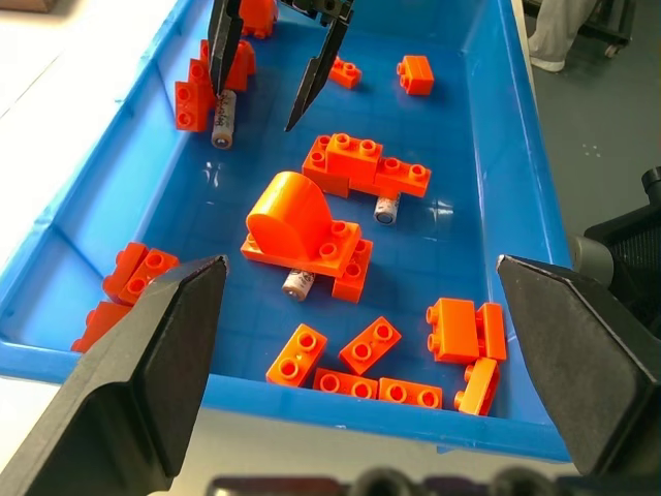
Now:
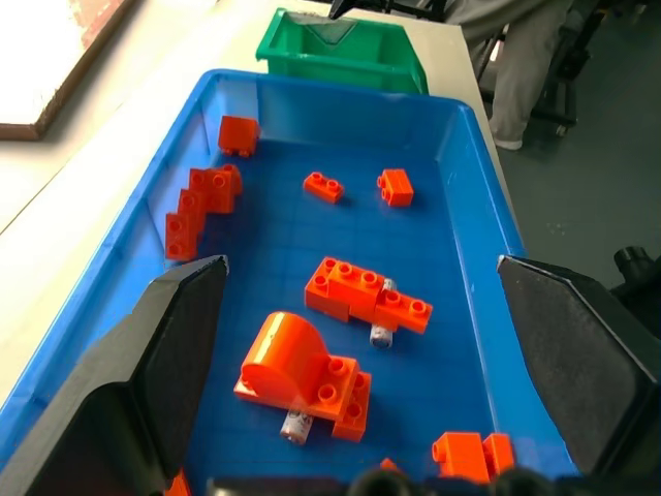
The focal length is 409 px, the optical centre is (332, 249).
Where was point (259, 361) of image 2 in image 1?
[265, 212]
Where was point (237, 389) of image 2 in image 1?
[244, 248]
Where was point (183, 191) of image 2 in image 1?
[193, 61]
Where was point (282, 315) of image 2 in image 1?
[289, 174]
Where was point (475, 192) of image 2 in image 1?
[498, 77]
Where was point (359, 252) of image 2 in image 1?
[372, 136]
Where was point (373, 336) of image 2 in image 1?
[377, 211]
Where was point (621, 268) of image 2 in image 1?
[647, 188]
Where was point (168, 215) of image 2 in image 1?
[178, 82]
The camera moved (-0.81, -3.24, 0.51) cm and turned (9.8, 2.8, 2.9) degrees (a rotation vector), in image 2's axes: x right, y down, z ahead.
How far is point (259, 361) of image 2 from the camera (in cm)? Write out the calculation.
Same point in image 1: (265, 212)
Lens distortion: small
With the camera's turn undone = (265, 212) rotated by (-9.8, -2.8, -2.9) degrees = (244, 286)
Shift in y = 286 - 361 = -75 px
Pixels from centre = 286 - 249 = 37 px
Depth = (focal length * move down - pixels from centre * move ahead) / shift = (409 * (-3.24) - 37 * 0.51) / (-75) = (-1325.16 - 18.87) / (-75) = -1344.03 / (-75) = 17.9 cm
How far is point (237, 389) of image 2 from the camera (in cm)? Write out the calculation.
Same point in image 1: (244, 248)
Lens distortion: small
With the camera's turn undone = (244, 248) rotated by (-9.8, -2.8, -2.9) degrees = (223, 324)
Shift in y = 324 - 389 = -65 px
Pixels from centre = 324 - 249 = 75 px
Depth = (focal length * move down - pixels from centre * move ahead) / shift = (409 * (-3.24) - 75 * 0.51) / (-65) = (-1325.16 - 38.25) / (-65) = -1363.41 / (-65) = 21.0 cm
